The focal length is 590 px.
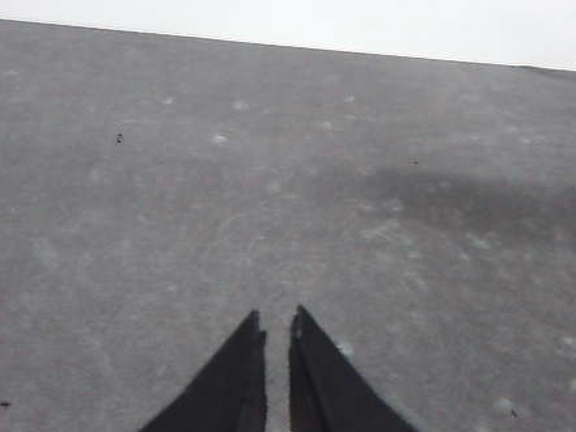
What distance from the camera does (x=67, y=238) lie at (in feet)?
1.145

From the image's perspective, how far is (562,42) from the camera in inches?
29.07

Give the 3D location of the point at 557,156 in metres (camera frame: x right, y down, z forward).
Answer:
(0.238, -0.053, 0.532)

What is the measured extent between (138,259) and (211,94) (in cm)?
26.3

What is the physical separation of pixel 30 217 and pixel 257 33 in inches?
16.75

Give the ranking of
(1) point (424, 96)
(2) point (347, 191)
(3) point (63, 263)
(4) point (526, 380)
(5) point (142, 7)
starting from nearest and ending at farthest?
1. (4) point (526, 380)
2. (3) point (63, 263)
3. (2) point (347, 191)
4. (1) point (424, 96)
5. (5) point (142, 7)

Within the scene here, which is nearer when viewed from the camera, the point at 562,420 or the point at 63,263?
the point at 562,420

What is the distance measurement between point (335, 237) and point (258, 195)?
0.222ft

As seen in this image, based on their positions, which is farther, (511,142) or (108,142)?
(511,142)

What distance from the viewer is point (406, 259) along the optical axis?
0.372m

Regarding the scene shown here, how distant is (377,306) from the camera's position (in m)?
0.331

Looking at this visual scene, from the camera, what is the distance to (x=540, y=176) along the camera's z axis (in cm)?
49.3

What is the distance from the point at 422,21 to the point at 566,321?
472 mm

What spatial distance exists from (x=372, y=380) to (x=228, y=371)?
7.86 inches

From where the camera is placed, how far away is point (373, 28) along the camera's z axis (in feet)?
2.331

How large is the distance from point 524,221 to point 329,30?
380mm

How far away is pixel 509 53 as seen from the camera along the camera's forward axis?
29.22 inches

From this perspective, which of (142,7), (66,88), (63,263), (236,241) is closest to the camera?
(63,263)

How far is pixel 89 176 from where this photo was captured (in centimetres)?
41.0

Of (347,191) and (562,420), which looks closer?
(562,420)

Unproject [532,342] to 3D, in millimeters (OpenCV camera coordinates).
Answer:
(129, 67, 322)

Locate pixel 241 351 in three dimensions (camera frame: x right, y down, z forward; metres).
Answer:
(-0.008, 0.024, 0.107)

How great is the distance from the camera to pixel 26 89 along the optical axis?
1.710ft
